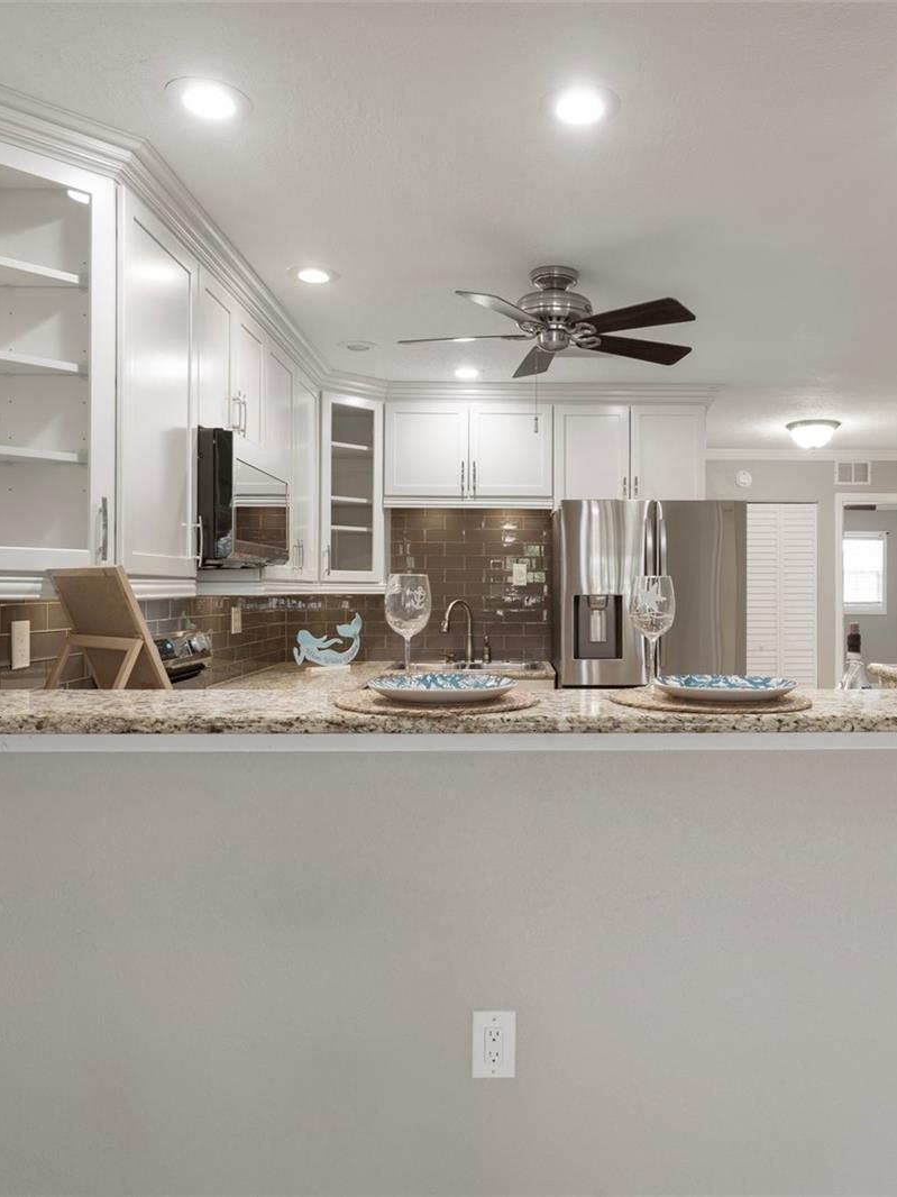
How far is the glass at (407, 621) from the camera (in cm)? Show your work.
Edges: (407, 572), (407, 670)
True size ≈ 18.8 cm
Apparent size = 670 − 572 = 98 px
Focal length ≈ 850 px
Distance = focal length × true size / apparent size = 850 × 18.8 / 98 = 163.1 cm
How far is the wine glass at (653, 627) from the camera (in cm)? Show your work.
Edges: (649, 575), (649, 685)
True size ≈ 21.3 cm
Apparent size = 685 − 575 = 110 px
Distance = focal length × true size / apparent size = 850 × 21.3 / 110 = 164.6 cm
